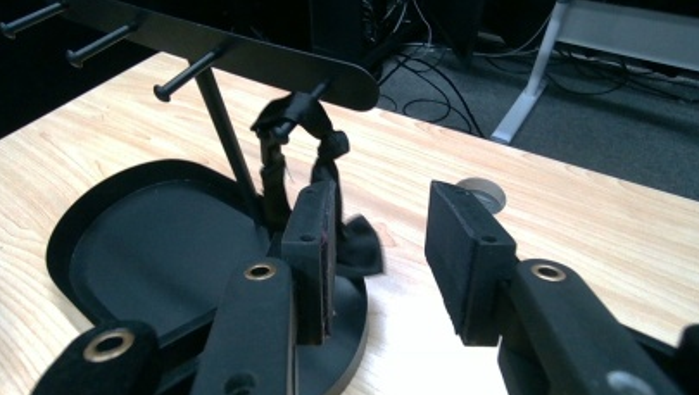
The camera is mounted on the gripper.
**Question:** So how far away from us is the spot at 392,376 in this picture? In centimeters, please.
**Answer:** ~25.1 centimeters

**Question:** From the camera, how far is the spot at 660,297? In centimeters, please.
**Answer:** ~27.9 centimeters

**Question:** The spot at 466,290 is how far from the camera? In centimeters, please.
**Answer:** ~7.9 centimeters

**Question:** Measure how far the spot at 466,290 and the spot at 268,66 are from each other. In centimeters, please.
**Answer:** ~14.9 centimeters

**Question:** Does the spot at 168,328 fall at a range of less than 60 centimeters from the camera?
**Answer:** Yes

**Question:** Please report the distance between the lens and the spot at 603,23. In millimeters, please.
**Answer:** ~1274 millimeters

